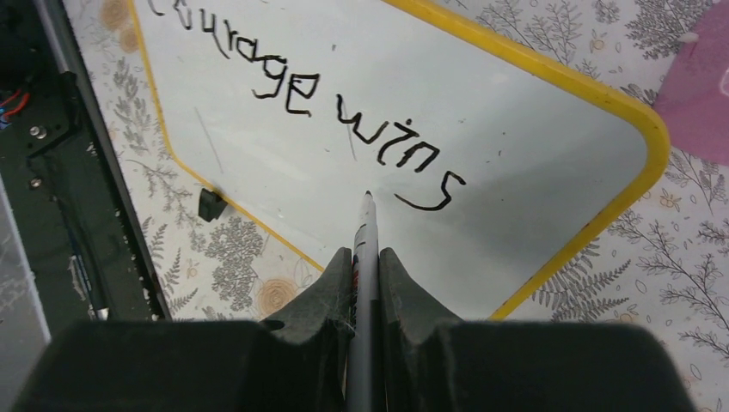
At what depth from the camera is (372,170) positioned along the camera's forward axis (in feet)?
0.66

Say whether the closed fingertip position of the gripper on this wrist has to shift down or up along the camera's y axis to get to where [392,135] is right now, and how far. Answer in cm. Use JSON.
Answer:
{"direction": "up", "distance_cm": 5.4}

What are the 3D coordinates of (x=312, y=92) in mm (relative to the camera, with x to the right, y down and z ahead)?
(-29, -61, 192)

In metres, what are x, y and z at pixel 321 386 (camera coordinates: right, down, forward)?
(-0.007, 0.027, 0.057)

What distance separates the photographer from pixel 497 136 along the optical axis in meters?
0.15

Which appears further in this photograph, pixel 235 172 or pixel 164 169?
pixel 164 169

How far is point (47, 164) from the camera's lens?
1.307 ft

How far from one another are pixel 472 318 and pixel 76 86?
1.535 feet

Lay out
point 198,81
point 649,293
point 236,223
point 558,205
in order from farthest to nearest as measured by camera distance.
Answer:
point 236,223 > point 649,293 > point 198,81 > point 558,205

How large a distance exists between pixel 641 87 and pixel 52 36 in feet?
1.93

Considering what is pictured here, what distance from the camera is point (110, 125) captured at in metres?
0.39

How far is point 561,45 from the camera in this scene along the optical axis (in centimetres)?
29.8

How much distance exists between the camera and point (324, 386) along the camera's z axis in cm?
6.0

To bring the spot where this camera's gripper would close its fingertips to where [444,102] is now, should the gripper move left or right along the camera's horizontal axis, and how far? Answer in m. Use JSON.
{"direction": "right", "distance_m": 0.032}

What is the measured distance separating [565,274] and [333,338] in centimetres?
26.7

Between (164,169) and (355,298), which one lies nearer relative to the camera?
(355,298)

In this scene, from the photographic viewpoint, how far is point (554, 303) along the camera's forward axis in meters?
0.28

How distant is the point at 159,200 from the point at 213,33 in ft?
0.72

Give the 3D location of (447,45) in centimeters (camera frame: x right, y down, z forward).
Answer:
(3.0, -6.2, 14.0)

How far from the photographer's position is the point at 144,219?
370 millimetres

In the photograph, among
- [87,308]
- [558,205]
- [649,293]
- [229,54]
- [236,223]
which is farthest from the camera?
[87,308]

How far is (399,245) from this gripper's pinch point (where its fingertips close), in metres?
0.08

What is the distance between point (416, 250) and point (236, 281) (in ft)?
0.65

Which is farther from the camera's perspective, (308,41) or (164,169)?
(164,169)

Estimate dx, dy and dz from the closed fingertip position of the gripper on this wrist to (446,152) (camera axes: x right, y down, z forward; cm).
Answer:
(3.6, -4.4, 1.8)

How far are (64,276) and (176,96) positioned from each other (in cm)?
25.6

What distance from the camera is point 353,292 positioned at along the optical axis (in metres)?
0.12
